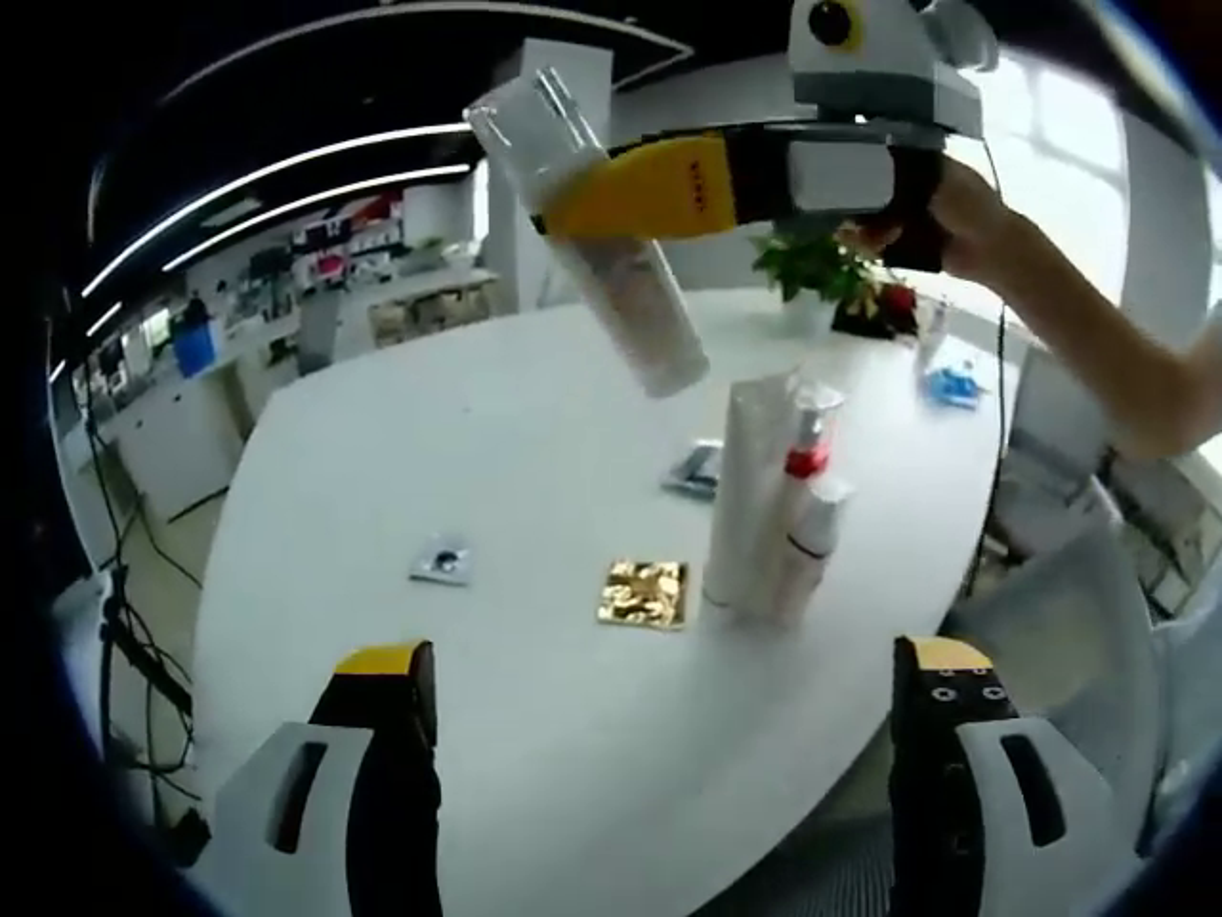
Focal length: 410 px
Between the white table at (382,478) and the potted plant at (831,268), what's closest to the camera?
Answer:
It's the white table.
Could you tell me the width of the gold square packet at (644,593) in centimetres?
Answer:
6.4 cm wide.
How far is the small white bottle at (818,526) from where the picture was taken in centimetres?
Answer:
The camera is 22.0 cm from the small white bottle at (818,526).
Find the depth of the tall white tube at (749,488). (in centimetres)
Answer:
The camera is 20.0 cm from the tall white tube at (749,488).
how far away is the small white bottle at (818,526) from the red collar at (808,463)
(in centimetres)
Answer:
Around 3.8 cm.
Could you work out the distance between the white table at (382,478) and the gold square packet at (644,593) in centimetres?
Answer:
Straight line: 33.9 cm.
